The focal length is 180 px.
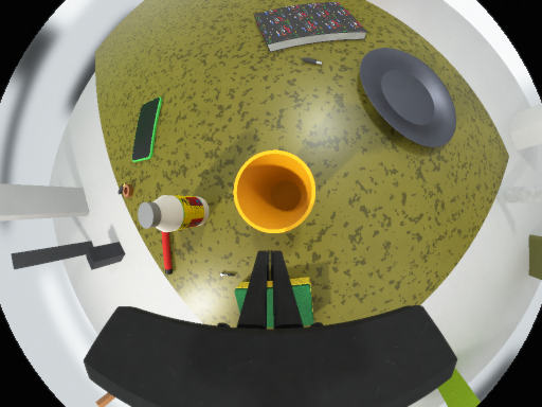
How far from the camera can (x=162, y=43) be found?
31.4 centimetres

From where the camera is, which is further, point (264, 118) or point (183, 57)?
point (183, 57)

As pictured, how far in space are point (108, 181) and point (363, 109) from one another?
6.874 feet

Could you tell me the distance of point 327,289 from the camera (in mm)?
243

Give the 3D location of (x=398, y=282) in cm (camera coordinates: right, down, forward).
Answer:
(20.7, 12.8, 22.1)

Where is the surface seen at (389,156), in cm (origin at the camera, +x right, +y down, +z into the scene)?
(17.8, -7.1, 22.5)

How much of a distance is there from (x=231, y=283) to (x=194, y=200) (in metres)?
0.145

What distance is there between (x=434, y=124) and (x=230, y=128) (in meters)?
0.357

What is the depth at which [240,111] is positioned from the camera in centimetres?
26.6

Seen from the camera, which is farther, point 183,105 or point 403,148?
point 183,105

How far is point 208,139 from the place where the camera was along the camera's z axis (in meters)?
0.276

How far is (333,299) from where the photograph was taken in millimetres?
241

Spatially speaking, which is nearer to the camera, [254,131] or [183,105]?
[254,131]

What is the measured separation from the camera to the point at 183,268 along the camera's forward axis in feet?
0.945

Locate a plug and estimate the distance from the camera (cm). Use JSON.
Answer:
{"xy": [311, 60], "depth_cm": 23.5}

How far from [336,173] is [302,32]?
276mm

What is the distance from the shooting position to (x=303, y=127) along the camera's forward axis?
248mm

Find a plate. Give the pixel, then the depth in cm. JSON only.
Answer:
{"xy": [409, 95], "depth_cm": 20.8}

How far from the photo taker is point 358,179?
0.235 m

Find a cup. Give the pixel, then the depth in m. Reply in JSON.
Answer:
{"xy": [279, 195], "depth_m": 0.251}

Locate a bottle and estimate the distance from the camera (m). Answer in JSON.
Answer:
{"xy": [174, 213], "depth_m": 0.194}

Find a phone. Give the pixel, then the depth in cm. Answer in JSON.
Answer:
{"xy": [146, 130], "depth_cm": 29.7}

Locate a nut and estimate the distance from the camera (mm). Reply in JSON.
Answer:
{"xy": [126, 189], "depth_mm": 309}
